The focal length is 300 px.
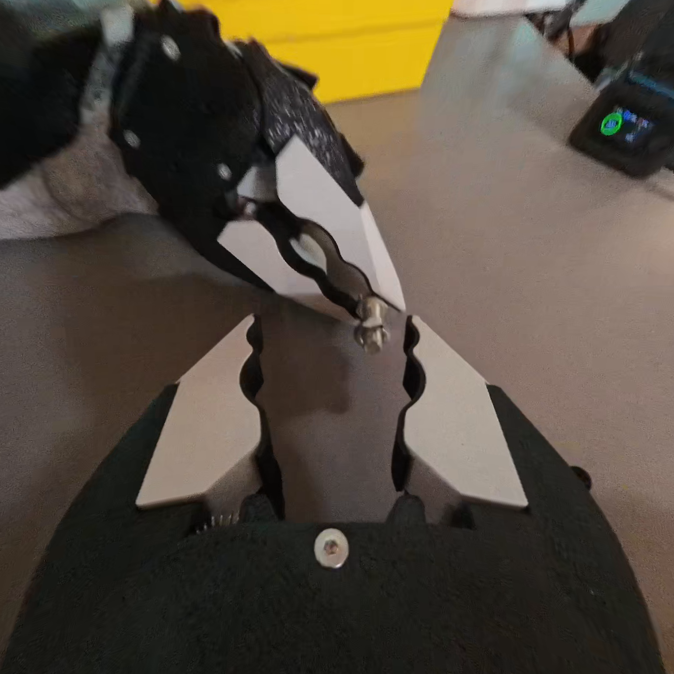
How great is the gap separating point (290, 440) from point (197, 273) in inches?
5.00

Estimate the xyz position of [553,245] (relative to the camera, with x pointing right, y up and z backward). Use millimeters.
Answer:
(162, 68, -227)

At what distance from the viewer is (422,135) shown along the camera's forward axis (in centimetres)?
27.2

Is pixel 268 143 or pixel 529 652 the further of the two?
pixel 268 143

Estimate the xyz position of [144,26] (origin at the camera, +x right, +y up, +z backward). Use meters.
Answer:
(-0.071, 0.114, -0.110)

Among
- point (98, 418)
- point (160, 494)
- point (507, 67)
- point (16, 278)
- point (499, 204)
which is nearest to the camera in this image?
point (160, 494)

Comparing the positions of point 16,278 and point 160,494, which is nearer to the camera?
point 160,494

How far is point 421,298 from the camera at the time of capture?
20.2 cm

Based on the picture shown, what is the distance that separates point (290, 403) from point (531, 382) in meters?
0.146

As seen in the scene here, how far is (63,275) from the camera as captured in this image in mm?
194

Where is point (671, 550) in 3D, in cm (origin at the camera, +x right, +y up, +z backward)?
(16.7, -10.7, -14.9)

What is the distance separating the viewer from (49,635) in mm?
43

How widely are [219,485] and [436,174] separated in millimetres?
275

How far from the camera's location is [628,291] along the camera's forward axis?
21.3 centimetres

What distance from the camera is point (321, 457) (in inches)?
6.21

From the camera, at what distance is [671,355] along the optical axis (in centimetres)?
19.4

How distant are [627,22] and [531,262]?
407mm

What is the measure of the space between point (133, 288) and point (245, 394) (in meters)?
0.157

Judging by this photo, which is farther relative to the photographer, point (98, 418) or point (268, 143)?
point (98, 418)

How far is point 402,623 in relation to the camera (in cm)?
4.1

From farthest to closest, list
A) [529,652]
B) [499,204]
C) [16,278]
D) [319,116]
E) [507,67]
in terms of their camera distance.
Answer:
[507,67], [499,204], [16,278], [319,116], [529,652]

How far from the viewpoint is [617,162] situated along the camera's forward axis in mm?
258

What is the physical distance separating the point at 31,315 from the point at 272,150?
0.594 feet
